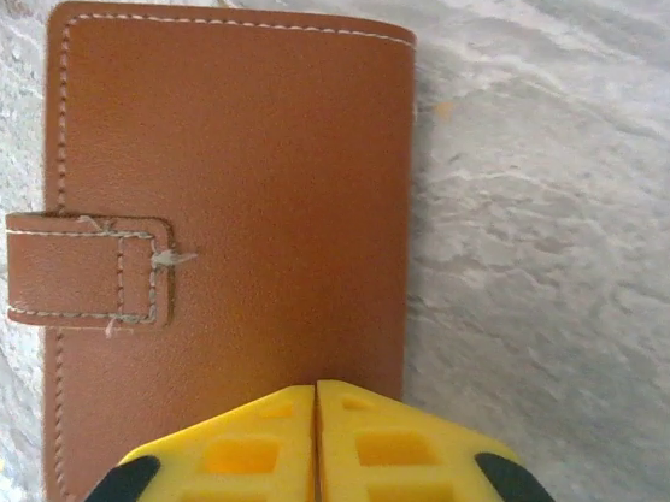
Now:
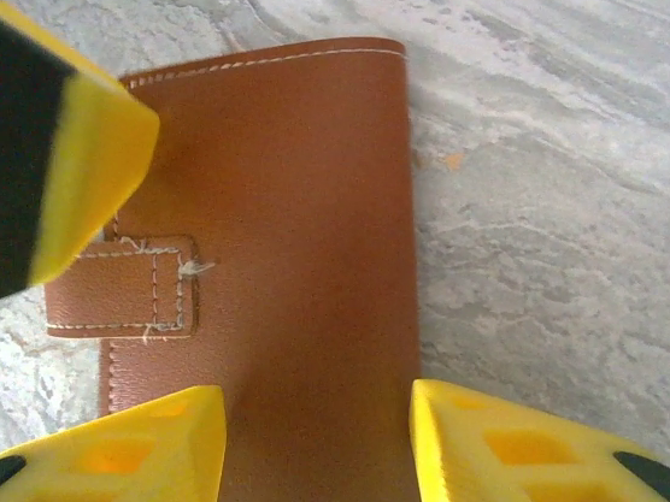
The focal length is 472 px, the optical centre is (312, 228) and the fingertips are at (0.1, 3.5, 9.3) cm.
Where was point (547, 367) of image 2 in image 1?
[537, 320]
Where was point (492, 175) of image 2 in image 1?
[482, 123]
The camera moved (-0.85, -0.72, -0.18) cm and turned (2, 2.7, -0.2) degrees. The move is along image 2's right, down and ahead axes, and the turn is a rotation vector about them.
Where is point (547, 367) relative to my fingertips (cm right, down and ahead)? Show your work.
Same point in image 1: (537, 320)
Lens distortion: small
Corrected for the turn = (537, 320) rotated by (-2, -2.7, 0.2) degrees = (511, 336)
Parallax in x = 511 - 547 = -36 px
Pixels from centre = 511 - 312 = 199 px
Depth = (focal length × move right - pixels from centre × move ahead) / parallax = (472 × (-0.85) - 199 × (-0.18)) / (-36) = (-401.2 - (-35.82)) / (-36) = -365.38 / (-36) = 10.1 cm
Right of the camera = (x - centre x) × depth / focal length = (547 - 312) × 10.1 / 472 = 5.0 cm
Down from the camera = (y - centre y) × depth / focal length = (367 - 228) × 10.1 / 472 = 3.0 cm
Offset = (right, down, depth) - fingertips = (5.0, 3.0, 10.1) - (0.1, 3.5, 9.3) = (4.9, -0.5, 0.8) cm
Between the fingers? maybe
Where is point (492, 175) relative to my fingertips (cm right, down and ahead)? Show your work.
Same point in image 1: (482, 123)
Lens distortion: small
Corrected for the turn = (482, 123) rotated by (-2, -2.7, 0.2) degrees = (457, 142)
Parallax in x = 457 - 492 = -35 px
Pixels from centre = 457 - 312 = 145 px
Depth = (focal length × move right - pixels from centre × move ahead) / parallax = (472 × (-0.85) - 145 × (-0.18)) / (-35) = (-401.2 - (-26.1)) / (-35) = -375.1 / (-35) = 10.7 cm
Right of the camera = (x - centre x) × depth / focal length = (492 - 312) × 10.7 / 472 = 4.1 cm
Down from the camera = (y - centre y) × depth / focal length = (175 - 228) × 10.7 / 472 = -1.2 cm
Offset = (right, down, depth) - fingertips = (4.1, -1.2, 10.7) - (0.1, 3.5, 9.3) = (4.0, -4.7, 1.4) cm
Between the fingers? no
